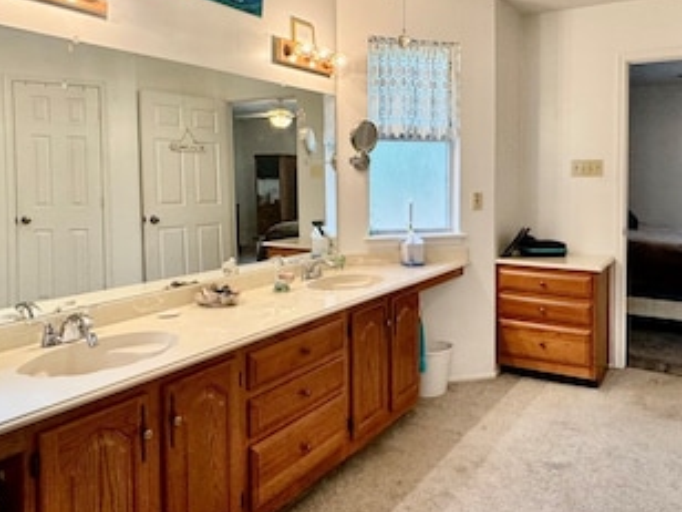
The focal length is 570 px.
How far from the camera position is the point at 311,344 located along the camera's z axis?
238 cm

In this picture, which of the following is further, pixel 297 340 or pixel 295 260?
pixel 295 260

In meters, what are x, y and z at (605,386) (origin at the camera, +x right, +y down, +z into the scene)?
(1.69, 0.81, 3.63)

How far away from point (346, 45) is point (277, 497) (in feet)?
8.00

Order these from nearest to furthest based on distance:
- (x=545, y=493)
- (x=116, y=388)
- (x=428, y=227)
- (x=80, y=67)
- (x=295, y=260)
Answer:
(x=116, y=388) < (x=80, y=67) < (x=545, y=493) < (x=295, y=260) < (x=428, y=227)

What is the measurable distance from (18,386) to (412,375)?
6.66 ft

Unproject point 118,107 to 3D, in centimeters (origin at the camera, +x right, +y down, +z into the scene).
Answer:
(-86, -59, 223)

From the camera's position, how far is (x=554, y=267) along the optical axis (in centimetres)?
359

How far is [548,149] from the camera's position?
4.04 meters

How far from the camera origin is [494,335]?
3.82 metres

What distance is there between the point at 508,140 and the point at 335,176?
1294mm

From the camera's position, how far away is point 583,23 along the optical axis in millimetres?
3761

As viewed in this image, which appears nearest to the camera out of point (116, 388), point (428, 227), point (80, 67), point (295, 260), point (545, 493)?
point (116, 388)

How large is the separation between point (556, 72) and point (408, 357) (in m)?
2.35

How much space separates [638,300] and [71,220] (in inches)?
172

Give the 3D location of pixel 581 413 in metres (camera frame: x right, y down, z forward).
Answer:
(1.37, 0.87, 3.27)

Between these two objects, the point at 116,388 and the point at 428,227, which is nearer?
the point at 116,388

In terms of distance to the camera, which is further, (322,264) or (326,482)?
(322,264)

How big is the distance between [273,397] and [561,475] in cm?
139

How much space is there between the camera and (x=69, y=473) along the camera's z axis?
1.57 m

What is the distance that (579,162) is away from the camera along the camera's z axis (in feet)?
12.8

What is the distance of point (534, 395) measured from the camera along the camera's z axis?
3.54m

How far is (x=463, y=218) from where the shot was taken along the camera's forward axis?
3654 millimetres
